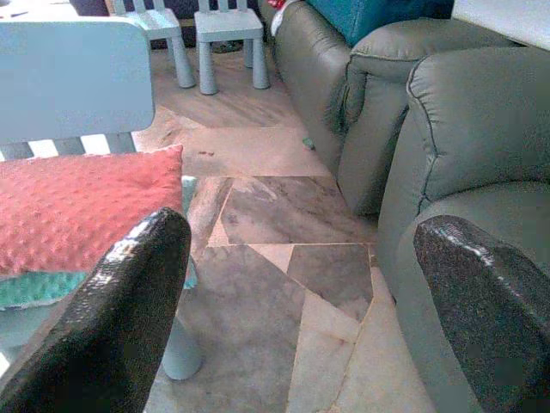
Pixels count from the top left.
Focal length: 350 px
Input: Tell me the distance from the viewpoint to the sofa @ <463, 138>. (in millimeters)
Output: 532 mm
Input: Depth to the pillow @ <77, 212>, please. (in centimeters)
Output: 50.8 cm
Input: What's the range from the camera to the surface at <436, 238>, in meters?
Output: 0.091 m
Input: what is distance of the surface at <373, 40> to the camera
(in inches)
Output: 30.6 in
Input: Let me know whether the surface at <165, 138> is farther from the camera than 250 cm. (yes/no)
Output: no
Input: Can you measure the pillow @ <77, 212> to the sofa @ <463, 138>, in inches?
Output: 23.1 in
